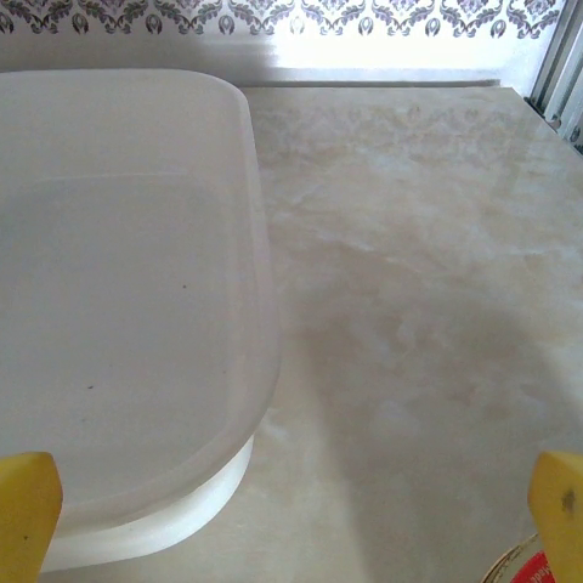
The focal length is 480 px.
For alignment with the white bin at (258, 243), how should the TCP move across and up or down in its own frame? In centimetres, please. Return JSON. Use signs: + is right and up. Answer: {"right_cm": -1.2, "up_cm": 1.9}
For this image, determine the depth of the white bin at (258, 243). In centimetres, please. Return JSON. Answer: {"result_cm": 16.0}
